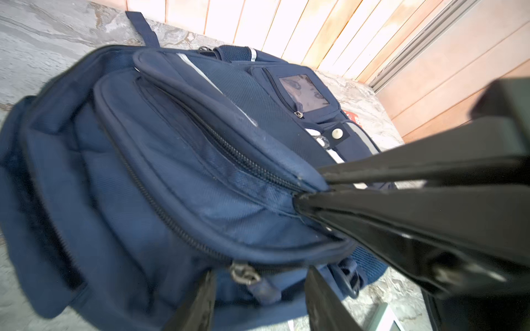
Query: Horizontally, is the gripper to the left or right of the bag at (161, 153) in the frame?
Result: right
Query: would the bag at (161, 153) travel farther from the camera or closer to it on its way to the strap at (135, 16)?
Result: farther
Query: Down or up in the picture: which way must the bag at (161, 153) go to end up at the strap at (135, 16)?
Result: up
